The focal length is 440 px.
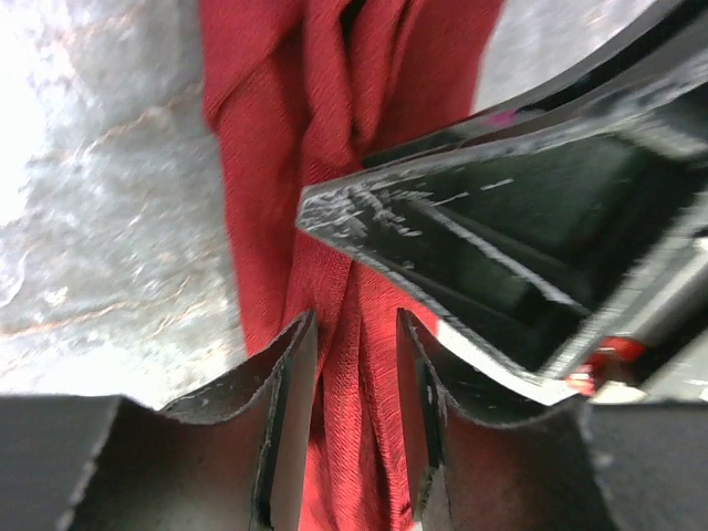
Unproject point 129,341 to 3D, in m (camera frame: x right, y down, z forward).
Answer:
(-0.080, 0.026, 0.149)

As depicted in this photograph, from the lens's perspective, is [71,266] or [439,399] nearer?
[439,399]

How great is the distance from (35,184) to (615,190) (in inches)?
5.53

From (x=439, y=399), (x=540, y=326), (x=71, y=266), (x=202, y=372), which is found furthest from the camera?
(x=202, y=372)

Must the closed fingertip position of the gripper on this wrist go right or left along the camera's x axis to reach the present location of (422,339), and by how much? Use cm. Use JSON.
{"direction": "right", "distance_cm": 1.8}

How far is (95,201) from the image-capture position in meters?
0.124

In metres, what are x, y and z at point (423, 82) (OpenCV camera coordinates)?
(0.021, -0.061, 0.143)

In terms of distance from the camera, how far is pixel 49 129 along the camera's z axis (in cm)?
11.1

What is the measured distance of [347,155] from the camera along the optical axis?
13.3 cm

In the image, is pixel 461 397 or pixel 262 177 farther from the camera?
pixel 262 177

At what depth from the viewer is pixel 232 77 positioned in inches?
4.66

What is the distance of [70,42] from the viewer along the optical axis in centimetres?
10.5

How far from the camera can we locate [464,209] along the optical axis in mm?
101

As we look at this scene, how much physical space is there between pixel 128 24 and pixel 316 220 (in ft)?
0.223

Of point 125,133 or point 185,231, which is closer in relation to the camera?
point 125,133

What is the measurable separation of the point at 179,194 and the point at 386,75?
0.241 feet

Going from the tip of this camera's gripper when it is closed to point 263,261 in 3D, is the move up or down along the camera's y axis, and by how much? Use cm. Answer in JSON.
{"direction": "up", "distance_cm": 2.1}

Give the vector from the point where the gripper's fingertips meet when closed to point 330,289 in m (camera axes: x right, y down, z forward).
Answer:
(-0.009, -0.011, -0.002)

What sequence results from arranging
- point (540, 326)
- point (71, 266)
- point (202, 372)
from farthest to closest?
point (202, 372)
point (71, 266)
point (540, 326)

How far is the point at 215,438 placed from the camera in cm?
4.7

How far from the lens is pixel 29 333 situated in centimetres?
13.2

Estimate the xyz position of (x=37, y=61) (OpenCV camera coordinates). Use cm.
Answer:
(-7.8, -5.0, 10.4)

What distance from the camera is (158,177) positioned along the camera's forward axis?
12.9cm

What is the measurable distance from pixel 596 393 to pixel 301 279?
0.307 feet

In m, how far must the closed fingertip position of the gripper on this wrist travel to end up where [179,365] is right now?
0.070

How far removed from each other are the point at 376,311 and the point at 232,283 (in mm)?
53

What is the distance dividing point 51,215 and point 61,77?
0.122 feet
